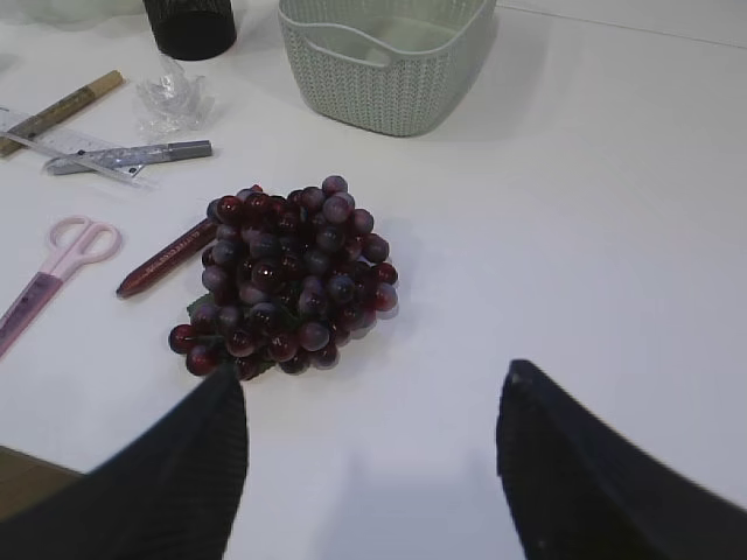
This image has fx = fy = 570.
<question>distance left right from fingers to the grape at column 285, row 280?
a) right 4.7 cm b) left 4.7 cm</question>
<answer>b)</answer>
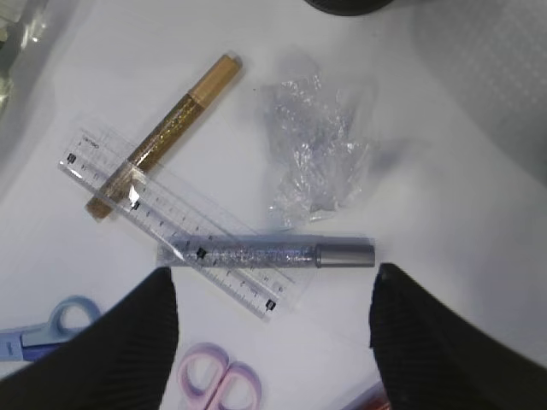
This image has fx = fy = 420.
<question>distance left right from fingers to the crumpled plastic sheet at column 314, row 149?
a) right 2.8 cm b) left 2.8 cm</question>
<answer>a)</answer>
